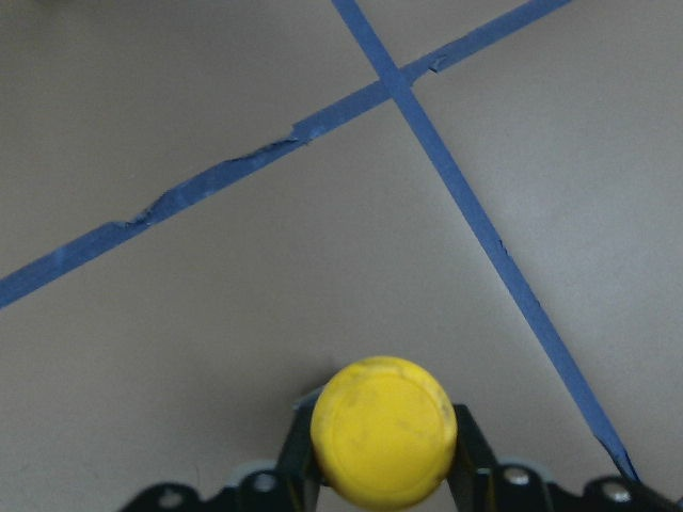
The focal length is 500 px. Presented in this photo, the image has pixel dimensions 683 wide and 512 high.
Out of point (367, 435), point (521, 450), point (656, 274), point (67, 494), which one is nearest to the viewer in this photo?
point (367, 435)

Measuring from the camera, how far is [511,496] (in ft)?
0.341

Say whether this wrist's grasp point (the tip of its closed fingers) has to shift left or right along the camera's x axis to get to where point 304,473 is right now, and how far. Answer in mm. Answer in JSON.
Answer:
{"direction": "left", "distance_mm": 21}

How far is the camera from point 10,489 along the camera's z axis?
0.593 feet

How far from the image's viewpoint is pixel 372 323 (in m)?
0.211

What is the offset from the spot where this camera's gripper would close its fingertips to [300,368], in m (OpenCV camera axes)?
(-0.030, -0.011, 0.044)

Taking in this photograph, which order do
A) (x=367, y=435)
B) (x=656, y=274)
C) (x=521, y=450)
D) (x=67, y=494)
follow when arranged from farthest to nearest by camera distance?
(x=656, y=274)
(x=521, y=450)
(x=67, y=494)
(x=367, y=435)

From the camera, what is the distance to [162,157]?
0.665 ft

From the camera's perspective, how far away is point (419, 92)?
0.227 m

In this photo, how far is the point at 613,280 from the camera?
9.24 inches

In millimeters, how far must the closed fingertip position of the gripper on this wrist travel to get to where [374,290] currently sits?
68

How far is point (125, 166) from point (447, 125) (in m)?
0.140

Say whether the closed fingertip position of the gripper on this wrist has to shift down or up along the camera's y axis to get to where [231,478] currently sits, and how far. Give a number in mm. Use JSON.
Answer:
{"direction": "down", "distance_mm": 28}

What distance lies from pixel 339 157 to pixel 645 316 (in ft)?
0.535

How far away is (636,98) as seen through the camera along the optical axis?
0.247m

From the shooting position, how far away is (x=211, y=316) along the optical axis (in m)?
0.200

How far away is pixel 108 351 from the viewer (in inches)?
7.54

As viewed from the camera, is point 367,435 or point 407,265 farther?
point 407,265

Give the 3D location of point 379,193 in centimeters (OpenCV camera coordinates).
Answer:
(1.6, -2.7, 21.8)

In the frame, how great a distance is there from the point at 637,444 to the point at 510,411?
66 millimetres

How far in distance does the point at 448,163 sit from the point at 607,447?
14.8 centimetres

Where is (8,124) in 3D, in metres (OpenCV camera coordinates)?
(-0.131, -0.052, 0.193)

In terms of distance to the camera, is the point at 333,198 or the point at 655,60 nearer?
the point at 333,198

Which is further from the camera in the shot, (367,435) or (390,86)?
(390,86)

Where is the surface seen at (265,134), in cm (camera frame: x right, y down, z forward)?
(-3.3, -5.2, 21.2)

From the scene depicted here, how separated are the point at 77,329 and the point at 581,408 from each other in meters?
0.216

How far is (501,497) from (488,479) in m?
0.011
